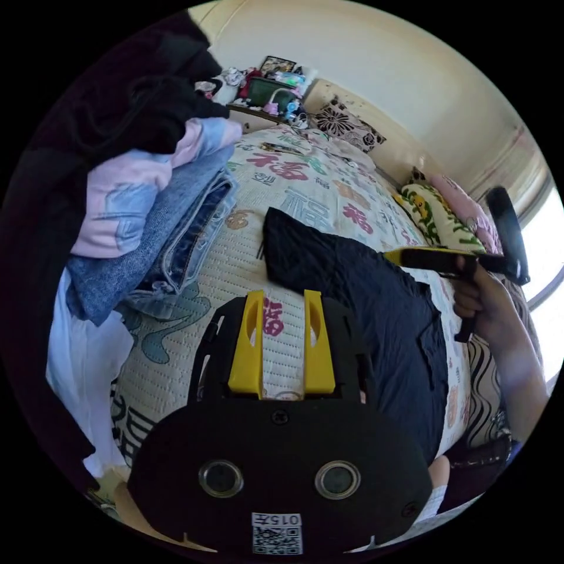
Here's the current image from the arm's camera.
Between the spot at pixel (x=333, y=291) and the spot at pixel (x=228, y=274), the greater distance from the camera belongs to the spot at pixel (x=333, y=291).
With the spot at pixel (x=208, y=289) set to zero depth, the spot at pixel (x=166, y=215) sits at -10.2 centimetres.
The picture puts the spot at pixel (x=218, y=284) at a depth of 20.3 centimetres.
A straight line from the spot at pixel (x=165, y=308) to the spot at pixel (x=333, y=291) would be 24.1 centimetres long.
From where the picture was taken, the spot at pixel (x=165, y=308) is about 15.1 centimetres away.
